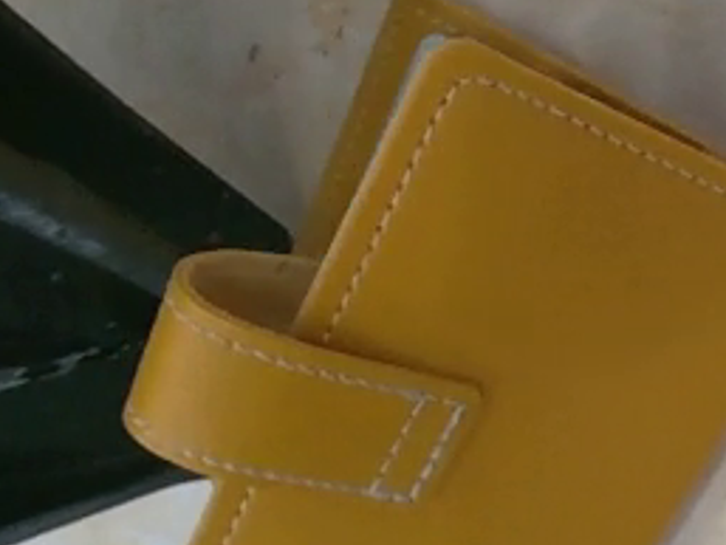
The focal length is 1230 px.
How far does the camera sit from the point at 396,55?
0.689 ft

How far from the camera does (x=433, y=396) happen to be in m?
0.157

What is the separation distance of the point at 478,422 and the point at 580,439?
0.017 m

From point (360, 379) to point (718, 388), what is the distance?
0.057 m

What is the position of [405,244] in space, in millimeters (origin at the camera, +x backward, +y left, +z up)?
(-150, -5, 3)

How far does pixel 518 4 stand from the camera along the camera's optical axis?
210 mm

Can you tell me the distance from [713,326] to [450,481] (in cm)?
4.3

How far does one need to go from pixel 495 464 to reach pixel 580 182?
0.041m

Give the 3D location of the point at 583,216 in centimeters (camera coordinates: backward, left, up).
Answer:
(-15.5, -2.8, 0.7)

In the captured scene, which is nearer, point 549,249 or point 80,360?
point 549,249

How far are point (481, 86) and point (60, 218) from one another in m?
0.055

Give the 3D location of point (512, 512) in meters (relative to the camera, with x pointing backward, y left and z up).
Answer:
(-0.171, -0.021, -0.034)

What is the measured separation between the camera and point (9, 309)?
0.175 meters

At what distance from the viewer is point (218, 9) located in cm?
24.1

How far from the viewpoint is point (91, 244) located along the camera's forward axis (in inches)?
6.51

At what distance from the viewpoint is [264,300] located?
152 millimetres

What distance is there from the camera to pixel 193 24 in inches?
9.61

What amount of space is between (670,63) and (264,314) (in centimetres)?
8.5

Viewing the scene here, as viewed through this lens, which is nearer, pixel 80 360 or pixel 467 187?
pixel 467 187

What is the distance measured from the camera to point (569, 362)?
16.4 cm
